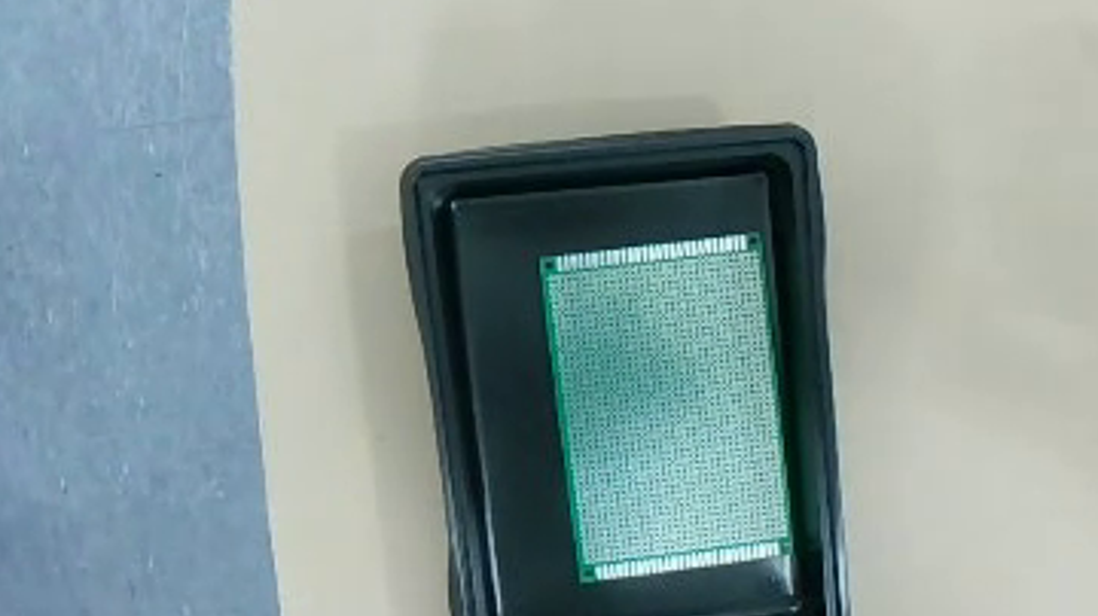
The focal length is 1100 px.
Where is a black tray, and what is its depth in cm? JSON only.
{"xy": [553, 614], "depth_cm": 39.7}
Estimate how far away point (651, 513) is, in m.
0.397
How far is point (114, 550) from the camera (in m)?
1.265
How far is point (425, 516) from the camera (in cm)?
39.3
